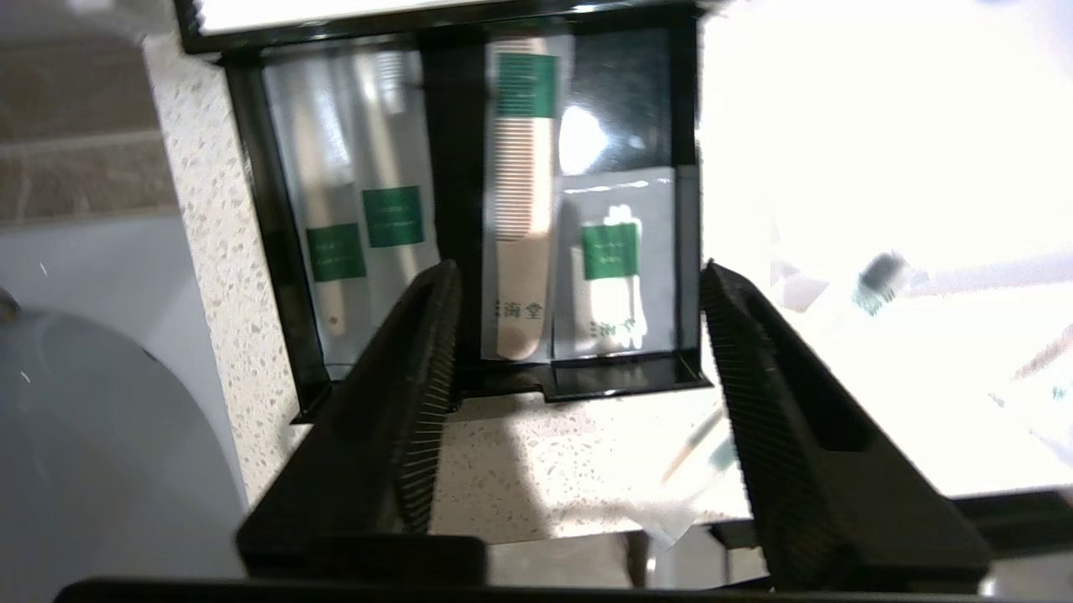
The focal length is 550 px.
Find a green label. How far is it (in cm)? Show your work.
Location: (392, 203)
Endpoints: (390, 189), (396, 245)
Apparent size = sqrt((396 - 390)^2 + (245 - 189)^2) = 56 px
True size ≈ 2.8 cm
Distance from the camera = focal length * true size / apparent size = 550 * 2.8 / 56 = 27.5 cm
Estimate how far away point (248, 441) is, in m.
0.319
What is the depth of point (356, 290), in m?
0.284
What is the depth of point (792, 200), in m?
0.297
